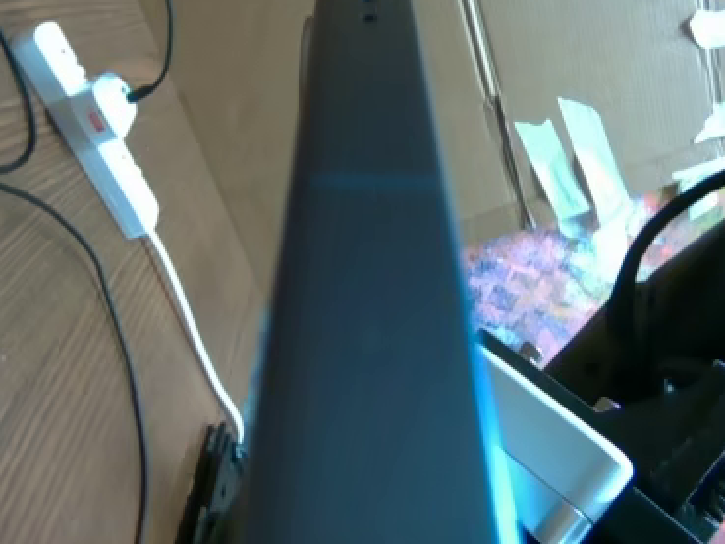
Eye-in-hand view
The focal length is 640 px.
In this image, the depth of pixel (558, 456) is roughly 126 mm.
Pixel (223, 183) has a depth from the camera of 975 mm.
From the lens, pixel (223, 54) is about 900 mm away.
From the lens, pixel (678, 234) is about 973 mm away.
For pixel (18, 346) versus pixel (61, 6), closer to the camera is pixel (18, 346).
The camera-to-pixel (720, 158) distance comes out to 1017 mm.
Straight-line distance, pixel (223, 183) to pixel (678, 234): 686 mm.
